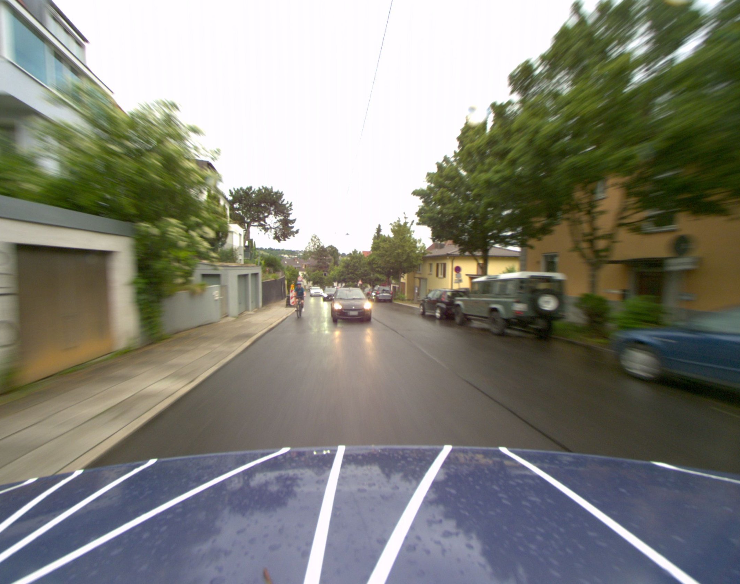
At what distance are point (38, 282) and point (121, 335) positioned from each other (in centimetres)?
213

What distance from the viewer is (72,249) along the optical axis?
5.10 meters

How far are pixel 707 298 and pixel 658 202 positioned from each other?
206 inches

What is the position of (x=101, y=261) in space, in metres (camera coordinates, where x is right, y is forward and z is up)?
(-5.51, 5.95, 0.63)

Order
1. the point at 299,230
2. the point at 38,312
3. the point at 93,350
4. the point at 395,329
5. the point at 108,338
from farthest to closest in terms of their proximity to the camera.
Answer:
the point at 299,230
the point at 395,329
the point at 108,338
the point at 93,350
the point at 38,312

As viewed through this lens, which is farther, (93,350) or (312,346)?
(312,346)

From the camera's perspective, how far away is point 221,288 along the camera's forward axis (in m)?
13.0

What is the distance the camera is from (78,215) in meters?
6.22

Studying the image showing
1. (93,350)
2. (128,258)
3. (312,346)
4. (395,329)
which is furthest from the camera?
(395,329)

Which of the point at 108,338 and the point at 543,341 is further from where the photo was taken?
the point at 543,341

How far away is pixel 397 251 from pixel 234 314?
19.9 meters

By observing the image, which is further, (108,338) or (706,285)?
(706,285)

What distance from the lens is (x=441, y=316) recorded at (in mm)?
15194

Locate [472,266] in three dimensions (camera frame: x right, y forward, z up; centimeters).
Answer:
(1000, 3247, 260)

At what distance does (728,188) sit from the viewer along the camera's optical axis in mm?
6500

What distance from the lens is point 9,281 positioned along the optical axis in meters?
4.14

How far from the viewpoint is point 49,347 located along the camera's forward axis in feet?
15.7

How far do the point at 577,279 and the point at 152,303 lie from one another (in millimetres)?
17006

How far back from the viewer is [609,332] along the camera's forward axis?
11.1m

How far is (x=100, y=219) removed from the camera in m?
6.44

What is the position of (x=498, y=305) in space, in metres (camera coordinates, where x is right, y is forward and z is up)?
(3.95, 10.28, -0.43)

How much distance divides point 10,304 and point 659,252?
17225 mm

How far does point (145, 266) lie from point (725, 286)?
1605 centimetres
